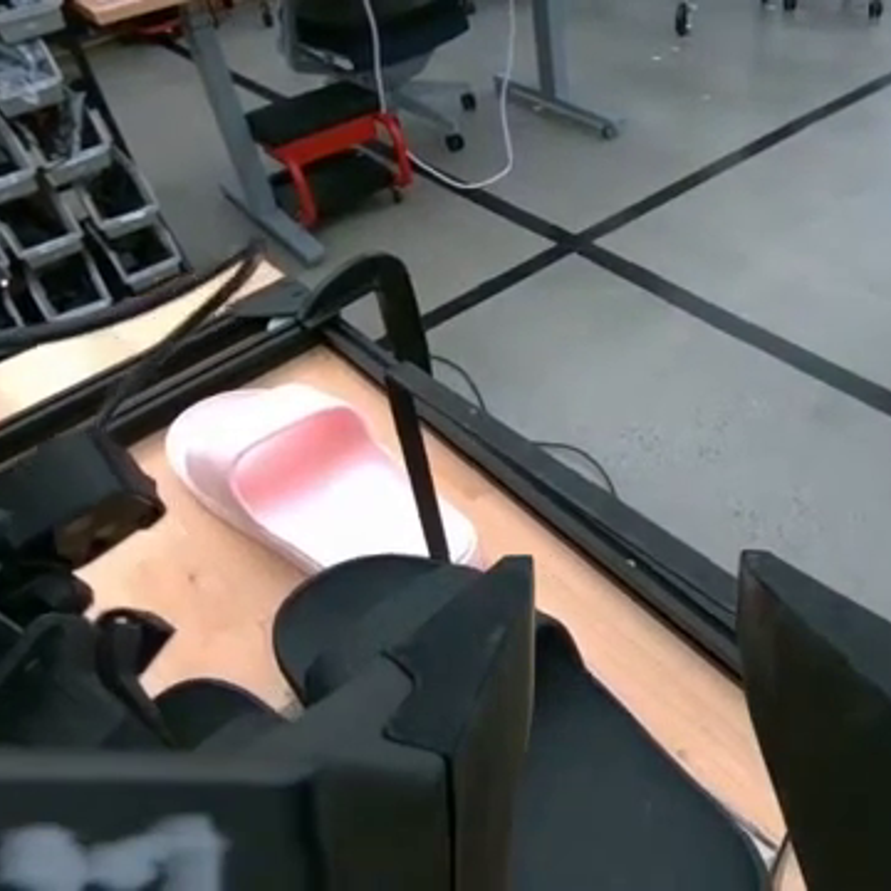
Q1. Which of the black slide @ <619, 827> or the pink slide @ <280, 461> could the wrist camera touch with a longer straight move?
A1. The pink slide.

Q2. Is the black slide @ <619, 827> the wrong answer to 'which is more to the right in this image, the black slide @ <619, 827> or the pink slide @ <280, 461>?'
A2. No.

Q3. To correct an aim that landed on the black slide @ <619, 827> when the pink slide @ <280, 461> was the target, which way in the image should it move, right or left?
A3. Left.

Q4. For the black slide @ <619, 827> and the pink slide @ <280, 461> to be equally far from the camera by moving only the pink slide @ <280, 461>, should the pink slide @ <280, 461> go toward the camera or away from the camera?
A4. Toward the camera.

